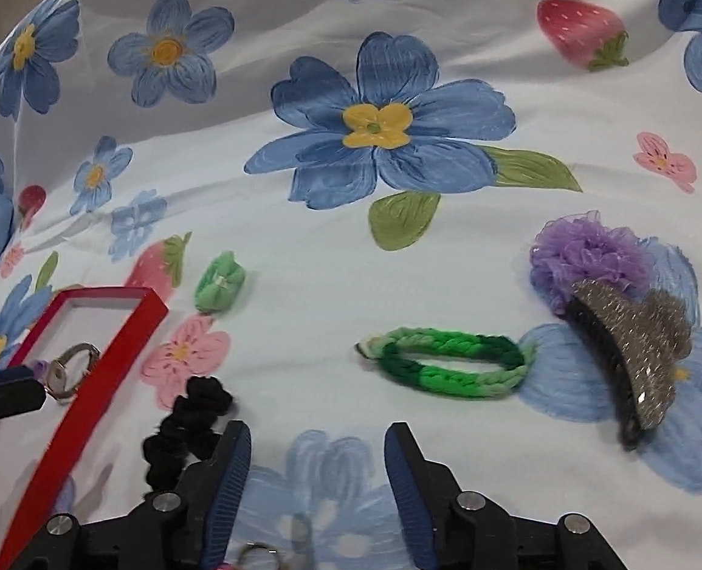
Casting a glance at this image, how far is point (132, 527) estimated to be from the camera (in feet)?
0.182

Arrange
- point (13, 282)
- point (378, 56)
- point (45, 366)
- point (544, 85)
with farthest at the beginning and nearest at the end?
1. point (13, 282)
2. point (378, 56)
3. point (544, 85)
4. point (45, 366)

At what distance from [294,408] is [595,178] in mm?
304

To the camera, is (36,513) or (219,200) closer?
(36,513)

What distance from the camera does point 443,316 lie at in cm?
21.3

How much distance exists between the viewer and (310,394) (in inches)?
7.76

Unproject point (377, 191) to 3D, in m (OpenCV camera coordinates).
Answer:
(0.023, -0.079, 0.311)

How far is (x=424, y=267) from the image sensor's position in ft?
0.793

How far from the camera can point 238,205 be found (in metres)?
0.348

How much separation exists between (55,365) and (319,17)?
47.1cm

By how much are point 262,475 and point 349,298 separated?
120 mm

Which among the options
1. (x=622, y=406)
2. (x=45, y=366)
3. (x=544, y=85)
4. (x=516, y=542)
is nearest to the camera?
(x=516, y=542)

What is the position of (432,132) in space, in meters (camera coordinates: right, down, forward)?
(0.085, -0.157, 0.355)

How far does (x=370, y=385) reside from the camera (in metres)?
0.193

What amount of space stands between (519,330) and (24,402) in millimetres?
275

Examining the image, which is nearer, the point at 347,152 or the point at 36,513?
the point at 36,513

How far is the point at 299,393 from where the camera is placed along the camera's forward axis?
20.0cm

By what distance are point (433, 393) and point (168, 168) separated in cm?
43.6

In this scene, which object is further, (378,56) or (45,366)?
(378,56)

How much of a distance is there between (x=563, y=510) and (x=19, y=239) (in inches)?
33.76

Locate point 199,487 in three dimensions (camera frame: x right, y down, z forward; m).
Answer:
(-0.036, 0.048, 0.075)

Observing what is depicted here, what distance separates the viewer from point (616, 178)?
263mm

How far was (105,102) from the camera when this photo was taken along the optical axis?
0.413 m
